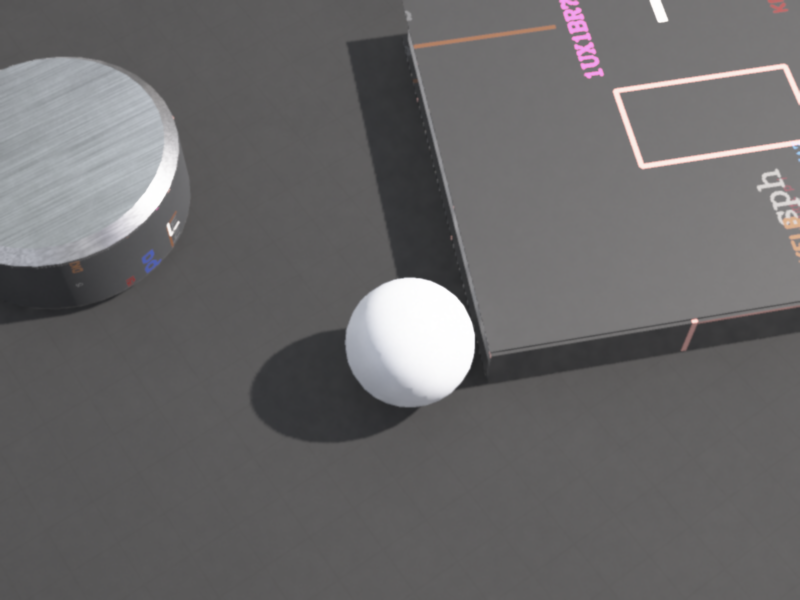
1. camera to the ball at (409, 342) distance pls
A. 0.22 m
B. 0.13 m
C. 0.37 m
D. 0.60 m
C.
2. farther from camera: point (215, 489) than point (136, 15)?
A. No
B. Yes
A.
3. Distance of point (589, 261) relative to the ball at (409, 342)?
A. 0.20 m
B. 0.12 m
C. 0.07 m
C.
